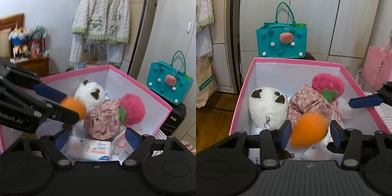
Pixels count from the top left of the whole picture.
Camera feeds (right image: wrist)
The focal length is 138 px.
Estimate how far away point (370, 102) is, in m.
0.20
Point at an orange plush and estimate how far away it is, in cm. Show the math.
Location: (308, 131)
Edges: (297, 122), (319, 141)
Apparent span = √((319 − 297)² + (141 − 122)²) = 29 px
Actual span ≈ 3.3 cm
Distance from the camera = focal length × actual span ÷ apparent span = 138 × 3.3 ÷ 29 = 15.7 cm
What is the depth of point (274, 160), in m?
0.06
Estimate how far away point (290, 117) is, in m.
0.24
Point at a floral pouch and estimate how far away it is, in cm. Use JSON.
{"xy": [307, 102], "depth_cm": 23.6}
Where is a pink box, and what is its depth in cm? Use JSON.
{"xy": [296, 62], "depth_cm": 29.5}
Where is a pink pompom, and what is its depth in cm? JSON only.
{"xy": [328, 84], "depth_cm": 23.6}
